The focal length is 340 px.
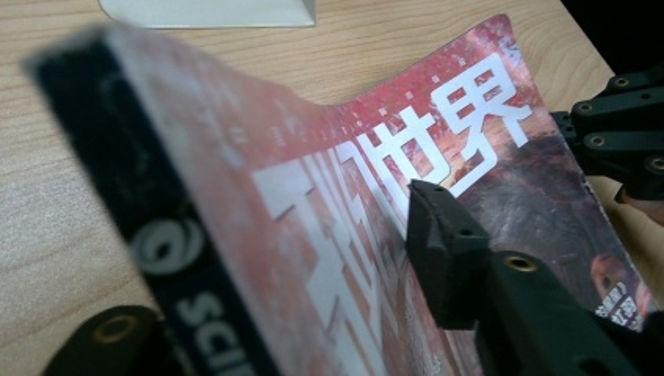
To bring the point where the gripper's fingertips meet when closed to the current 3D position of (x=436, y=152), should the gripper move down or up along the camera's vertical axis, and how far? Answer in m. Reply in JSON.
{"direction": "up", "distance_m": 0.022}

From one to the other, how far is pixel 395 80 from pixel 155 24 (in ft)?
0.298

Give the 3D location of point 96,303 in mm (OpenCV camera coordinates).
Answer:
(-59, 29, 85)

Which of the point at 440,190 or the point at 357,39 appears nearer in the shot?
the point at 440,190

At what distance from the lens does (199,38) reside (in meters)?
0.128

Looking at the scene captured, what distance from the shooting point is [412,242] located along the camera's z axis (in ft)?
0.315

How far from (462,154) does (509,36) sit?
54mm

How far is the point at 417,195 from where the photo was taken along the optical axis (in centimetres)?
9.4

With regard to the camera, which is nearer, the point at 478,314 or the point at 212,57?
the point at 478,314

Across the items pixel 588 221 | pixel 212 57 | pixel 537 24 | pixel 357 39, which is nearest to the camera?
pixel 212 57

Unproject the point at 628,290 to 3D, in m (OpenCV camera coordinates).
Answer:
(0.125, 0.043, 0.143)

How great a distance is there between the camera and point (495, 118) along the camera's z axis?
0.142m

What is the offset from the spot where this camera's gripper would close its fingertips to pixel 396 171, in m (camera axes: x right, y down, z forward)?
(0.015, -0.014, 0.016)

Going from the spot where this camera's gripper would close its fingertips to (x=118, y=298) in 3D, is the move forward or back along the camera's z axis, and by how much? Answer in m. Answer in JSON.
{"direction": "back", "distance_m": 0.026}

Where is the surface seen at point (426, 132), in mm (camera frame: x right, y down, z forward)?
(37, -22, 134)

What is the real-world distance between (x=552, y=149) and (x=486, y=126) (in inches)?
1.30

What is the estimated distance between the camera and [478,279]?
0.073m

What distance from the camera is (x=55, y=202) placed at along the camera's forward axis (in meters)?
0.088

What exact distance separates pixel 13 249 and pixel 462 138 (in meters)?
0.146

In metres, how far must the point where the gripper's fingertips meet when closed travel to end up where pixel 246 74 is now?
0.070

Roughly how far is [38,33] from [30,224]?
60 mm

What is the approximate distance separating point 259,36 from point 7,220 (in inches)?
4.17

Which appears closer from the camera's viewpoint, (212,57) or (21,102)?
(21,102)

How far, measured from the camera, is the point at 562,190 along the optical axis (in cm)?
14.5

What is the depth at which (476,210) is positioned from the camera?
136mm

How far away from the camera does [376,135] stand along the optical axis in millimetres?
130

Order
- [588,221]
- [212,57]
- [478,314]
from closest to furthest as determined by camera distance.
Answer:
[478,314] < [212,57] < [588,221]
